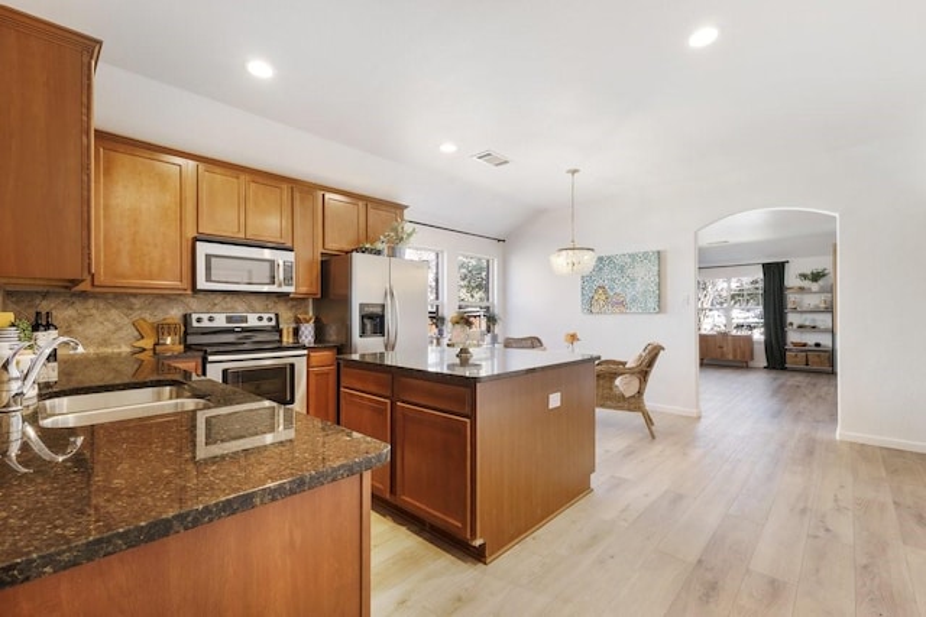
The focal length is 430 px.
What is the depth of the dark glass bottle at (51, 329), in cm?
256.0
